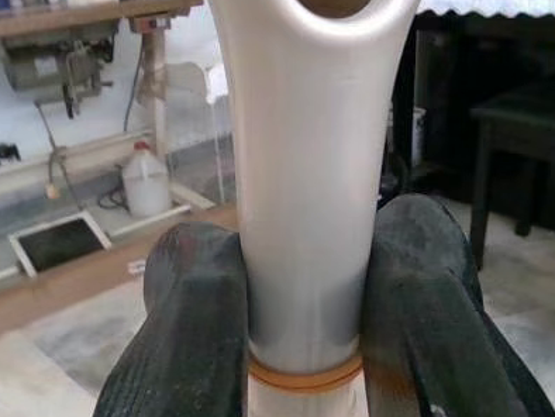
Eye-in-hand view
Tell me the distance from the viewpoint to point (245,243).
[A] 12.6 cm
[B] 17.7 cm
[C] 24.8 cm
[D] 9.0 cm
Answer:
[D]
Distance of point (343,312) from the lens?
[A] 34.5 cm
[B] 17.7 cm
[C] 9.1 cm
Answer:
[C]
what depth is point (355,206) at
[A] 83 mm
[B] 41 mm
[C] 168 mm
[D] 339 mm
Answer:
[A]
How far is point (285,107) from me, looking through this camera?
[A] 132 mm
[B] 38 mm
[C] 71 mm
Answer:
[C]
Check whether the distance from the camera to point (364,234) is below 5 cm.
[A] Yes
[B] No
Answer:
[B]
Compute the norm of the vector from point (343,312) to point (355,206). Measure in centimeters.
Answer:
1.8 cm
